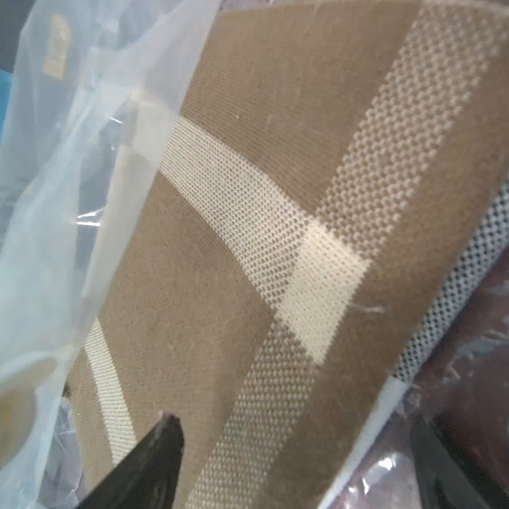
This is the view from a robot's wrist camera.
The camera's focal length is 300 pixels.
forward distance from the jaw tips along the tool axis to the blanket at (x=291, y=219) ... 3 cm
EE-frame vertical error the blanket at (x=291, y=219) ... up 6 cm
